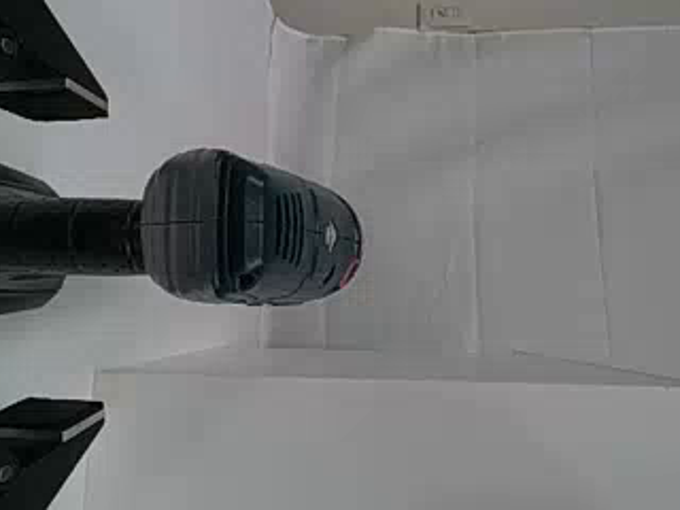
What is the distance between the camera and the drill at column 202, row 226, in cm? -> around 11.5 centimetres
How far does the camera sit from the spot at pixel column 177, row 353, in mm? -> around 446 millimetres
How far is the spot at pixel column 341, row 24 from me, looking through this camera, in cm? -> around 104.9 centimetres
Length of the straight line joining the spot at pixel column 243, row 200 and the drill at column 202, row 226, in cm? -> around 1.2 centimetres
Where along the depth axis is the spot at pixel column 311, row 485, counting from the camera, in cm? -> around 28.4 centimetres
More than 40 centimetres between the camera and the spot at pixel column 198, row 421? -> no
